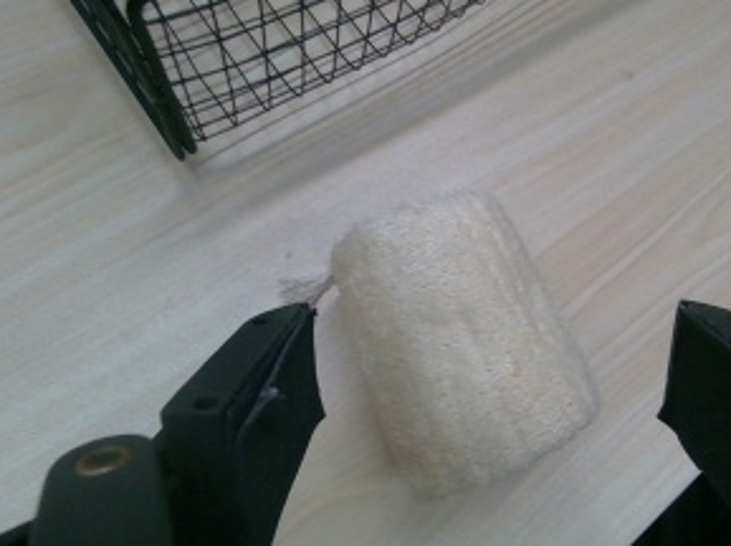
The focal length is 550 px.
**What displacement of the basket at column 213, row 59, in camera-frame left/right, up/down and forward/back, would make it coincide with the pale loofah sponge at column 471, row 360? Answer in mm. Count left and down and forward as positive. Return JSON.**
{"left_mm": -94, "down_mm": 107, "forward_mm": -61}

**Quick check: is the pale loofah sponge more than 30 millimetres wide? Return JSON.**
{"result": true}

